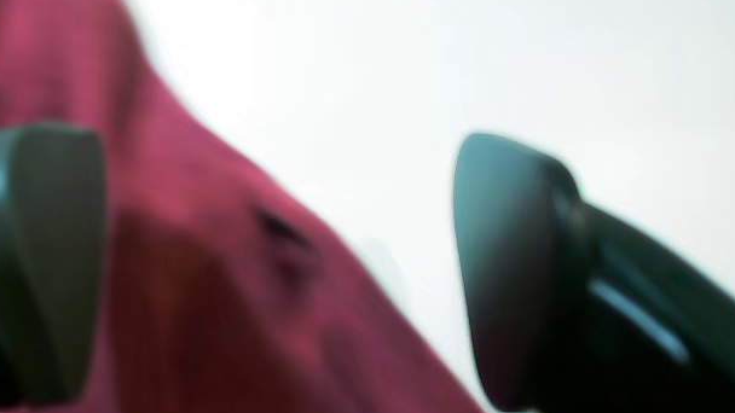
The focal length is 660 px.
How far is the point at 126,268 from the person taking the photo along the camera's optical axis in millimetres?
125

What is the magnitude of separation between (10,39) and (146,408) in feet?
0.263

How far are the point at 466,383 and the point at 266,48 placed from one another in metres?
0.084

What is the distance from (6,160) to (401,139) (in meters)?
0.092

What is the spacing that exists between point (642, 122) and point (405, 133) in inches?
2.04

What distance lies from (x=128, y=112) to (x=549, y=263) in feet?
0.325

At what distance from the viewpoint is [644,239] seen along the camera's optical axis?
3.21 inches

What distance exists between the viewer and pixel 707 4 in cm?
16.5

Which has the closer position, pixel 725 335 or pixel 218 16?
pixel 725 335

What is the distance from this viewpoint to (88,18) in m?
0.141

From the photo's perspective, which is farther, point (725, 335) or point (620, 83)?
point (620, 83)

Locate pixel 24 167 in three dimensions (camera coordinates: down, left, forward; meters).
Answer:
(-0.005, 0.040, 0.073)

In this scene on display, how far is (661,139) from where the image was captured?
154 millimetres

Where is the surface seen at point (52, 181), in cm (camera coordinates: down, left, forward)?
(-0.3, 4.0, 8.0)

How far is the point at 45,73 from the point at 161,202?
3.5 centimetres

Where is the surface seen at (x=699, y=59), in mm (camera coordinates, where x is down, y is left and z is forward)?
(-33, -73, 161)

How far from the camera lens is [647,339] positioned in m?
0.070

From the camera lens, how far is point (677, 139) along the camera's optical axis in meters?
0.155

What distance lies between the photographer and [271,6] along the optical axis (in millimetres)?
154

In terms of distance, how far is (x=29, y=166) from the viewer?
0.244ft
